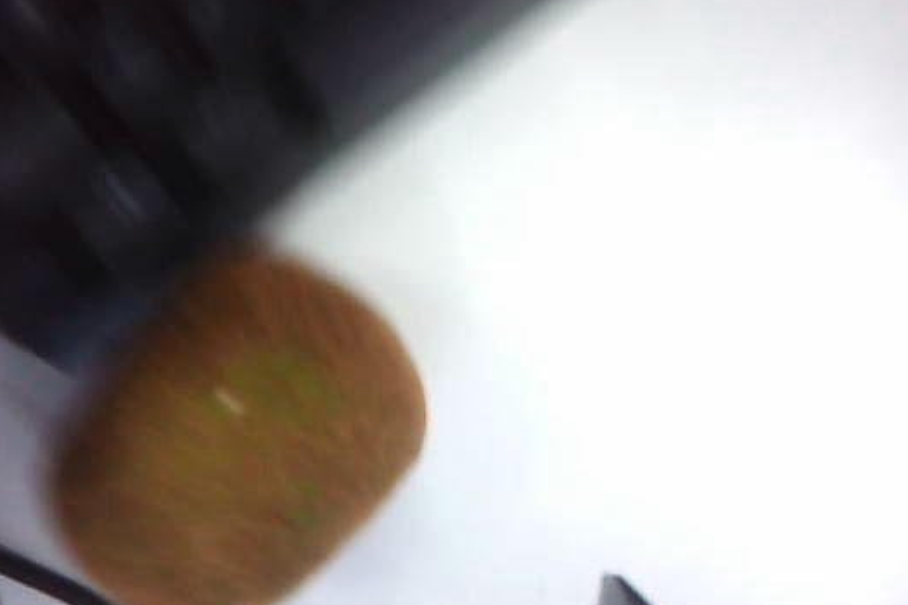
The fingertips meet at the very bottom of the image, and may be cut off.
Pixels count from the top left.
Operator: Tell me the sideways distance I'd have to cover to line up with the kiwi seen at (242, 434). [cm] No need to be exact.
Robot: Left by 1 cm
